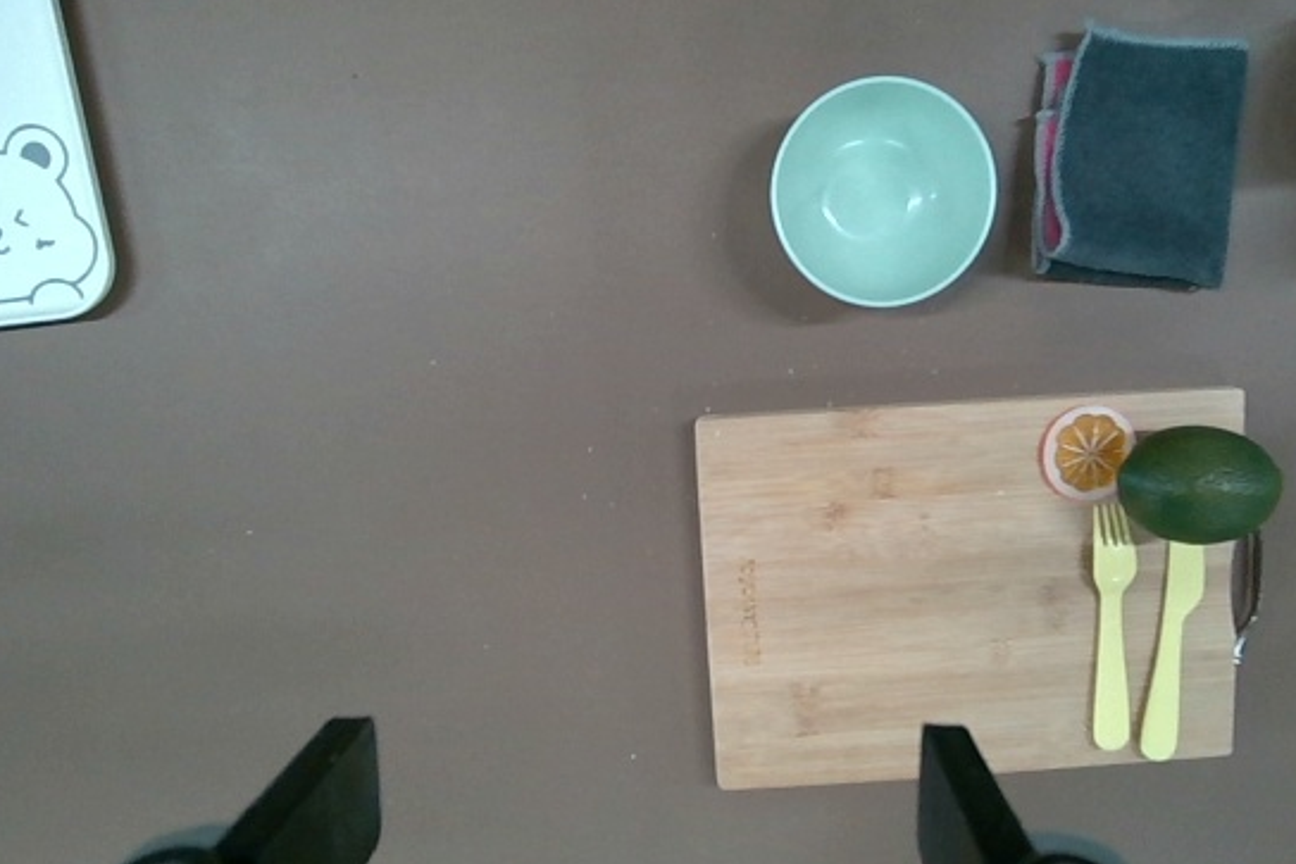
After the wrist spins the camera 180 degrees about its viewing axis, where does the bowl located at column 885, row 182 appear, right or left?
[1] left [2] right
[1] left
To centre the bowl located at column 885, row 182 in the frame, would a left or right pan of the camera help?
[1] left [2] right
[2] right
